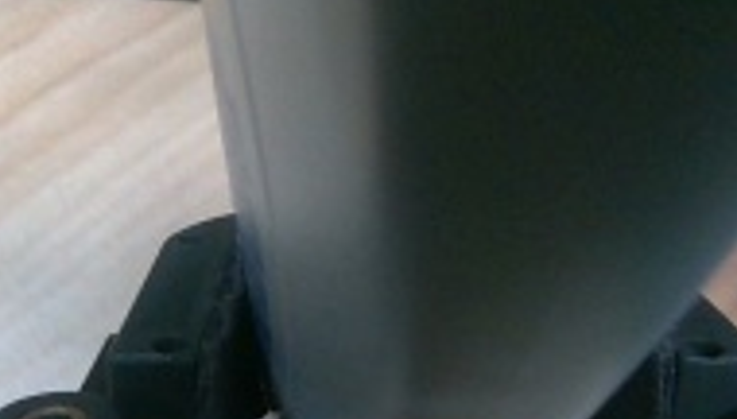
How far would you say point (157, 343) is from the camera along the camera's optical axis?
0.248 ft

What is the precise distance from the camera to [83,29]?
0.545 ft

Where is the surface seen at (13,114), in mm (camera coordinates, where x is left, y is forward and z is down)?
(67, 155, -18)

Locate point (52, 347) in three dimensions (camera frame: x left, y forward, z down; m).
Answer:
(0.051, 0.132, 0.022)

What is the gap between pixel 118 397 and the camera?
2.88 inches

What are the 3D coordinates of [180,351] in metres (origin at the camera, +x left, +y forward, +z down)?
(0.017, 0.074, 0.013)

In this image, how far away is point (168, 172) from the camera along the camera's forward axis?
15.0 centimetres

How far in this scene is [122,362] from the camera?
0.07 metres

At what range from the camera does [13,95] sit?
0.16 meters

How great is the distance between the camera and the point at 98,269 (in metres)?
0.14

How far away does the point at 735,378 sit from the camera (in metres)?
0.08

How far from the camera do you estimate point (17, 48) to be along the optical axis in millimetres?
163
